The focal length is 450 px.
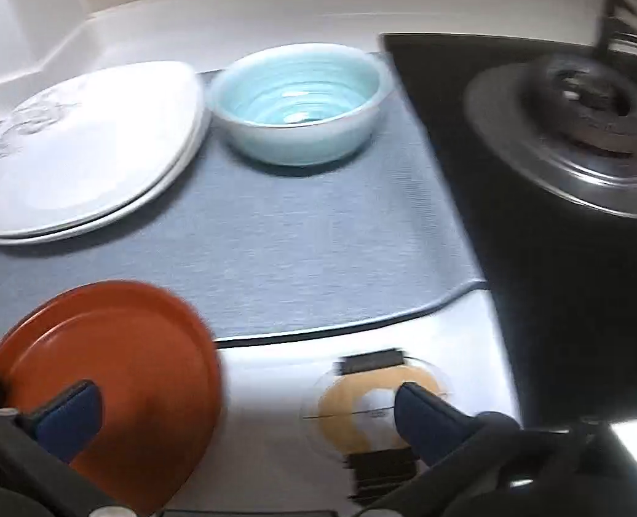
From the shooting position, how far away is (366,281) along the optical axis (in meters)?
0.243

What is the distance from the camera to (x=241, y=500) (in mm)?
175

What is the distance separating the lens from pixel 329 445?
7.47 inches

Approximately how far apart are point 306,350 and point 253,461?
61 millimetres

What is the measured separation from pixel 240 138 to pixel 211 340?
0.133 meters

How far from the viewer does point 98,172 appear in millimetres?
320

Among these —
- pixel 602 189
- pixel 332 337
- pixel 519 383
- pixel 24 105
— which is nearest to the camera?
pixel 519 383

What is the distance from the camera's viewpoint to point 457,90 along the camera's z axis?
35.7 cm

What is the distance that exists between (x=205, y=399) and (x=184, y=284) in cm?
7.9

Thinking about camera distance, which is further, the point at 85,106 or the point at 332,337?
the point at 85,106

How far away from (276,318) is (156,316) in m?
0.066

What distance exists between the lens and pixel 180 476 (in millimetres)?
175

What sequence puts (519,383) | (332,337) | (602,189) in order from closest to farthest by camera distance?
(519,383) → (332,337) → (602,189)

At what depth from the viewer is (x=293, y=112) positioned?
34.0 cm

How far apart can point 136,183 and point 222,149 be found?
7.9cm

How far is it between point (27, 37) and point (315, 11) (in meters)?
0.333

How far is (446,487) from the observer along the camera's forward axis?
6.6 cm

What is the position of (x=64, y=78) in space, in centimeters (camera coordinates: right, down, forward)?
(-29.0, -21.8, 45.0)

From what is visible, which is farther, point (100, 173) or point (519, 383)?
point (100, 173)

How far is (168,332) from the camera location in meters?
0.228

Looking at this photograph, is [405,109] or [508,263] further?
[405,109]

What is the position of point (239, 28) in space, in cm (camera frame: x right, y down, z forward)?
(-8.7, -28.0, 50.3)

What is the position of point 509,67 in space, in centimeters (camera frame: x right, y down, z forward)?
(18.4, -17.7, 37.9)
